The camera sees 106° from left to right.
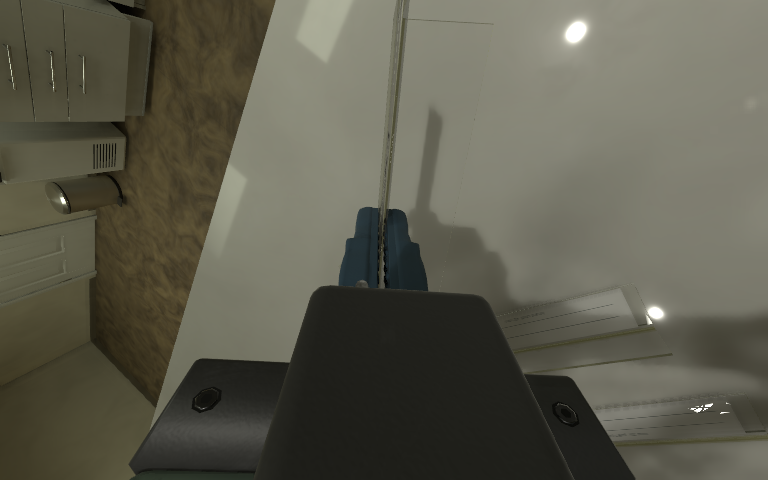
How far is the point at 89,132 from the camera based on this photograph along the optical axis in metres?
1.986

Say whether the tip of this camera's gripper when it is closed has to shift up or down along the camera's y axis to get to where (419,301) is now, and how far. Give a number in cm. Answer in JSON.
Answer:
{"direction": "down", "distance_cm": 2.1}

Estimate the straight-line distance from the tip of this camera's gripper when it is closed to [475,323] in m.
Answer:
0.126

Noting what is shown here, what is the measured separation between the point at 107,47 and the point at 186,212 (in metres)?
1.035

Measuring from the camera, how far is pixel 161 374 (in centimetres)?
350.7

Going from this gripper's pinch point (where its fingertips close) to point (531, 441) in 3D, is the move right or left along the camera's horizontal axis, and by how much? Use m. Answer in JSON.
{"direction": "right", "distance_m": 0.017}

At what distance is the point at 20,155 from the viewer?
5.676 ft

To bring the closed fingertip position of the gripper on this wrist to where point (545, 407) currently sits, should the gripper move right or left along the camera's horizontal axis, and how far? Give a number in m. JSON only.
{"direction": "right", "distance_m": 0.033}

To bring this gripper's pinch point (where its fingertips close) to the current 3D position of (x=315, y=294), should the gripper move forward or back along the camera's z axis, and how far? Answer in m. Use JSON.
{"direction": "back", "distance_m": 0.120}

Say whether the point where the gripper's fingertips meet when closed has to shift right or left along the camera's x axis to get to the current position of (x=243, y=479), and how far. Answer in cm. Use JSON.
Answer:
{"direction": "left", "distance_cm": 1.9}

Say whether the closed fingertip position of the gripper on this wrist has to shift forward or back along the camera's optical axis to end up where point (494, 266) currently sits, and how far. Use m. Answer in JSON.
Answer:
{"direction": "forward", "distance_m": 0.137}

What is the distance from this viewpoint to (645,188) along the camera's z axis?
23.3 cm

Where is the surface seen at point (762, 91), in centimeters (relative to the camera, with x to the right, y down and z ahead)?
(24.6, -9.7, 19.1)

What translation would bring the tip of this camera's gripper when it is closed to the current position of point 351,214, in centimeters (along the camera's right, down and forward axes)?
(-3.8, -2.0, 18.7)

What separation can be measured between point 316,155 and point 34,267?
12.709 feet

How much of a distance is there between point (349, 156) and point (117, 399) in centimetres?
519.9

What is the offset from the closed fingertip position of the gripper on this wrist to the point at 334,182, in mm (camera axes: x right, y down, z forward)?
(-57, -58, 181)

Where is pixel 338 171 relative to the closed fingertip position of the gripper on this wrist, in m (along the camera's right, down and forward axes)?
(-0.051, -0.069, 0.173)

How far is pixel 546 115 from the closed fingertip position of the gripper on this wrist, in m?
0.180

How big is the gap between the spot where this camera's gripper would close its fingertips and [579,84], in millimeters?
197
